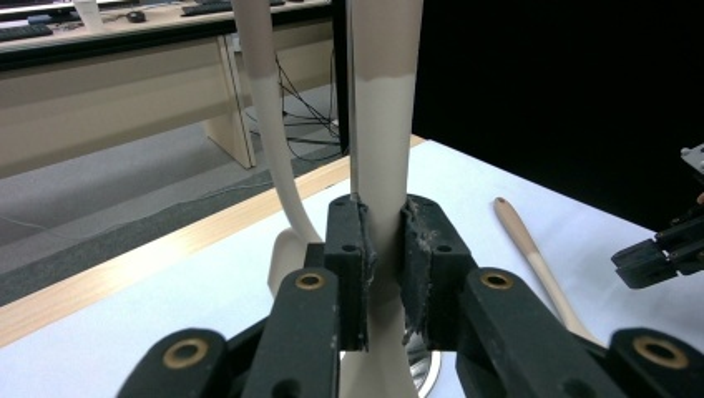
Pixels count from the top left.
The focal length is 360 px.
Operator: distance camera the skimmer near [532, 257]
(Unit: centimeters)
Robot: 41.7 centimeters from the camera.
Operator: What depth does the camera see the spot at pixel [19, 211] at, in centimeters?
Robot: Roughly 160.8 centimeters.
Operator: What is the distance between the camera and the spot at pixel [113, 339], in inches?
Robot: Roughly 14.2 inches from the viewpoint.
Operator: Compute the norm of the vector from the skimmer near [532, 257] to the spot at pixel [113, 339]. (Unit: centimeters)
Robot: Close to 45.9 centimeters.
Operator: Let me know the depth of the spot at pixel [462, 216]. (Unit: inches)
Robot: That's 19.8 inches.
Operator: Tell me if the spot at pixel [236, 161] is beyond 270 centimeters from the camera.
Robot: no
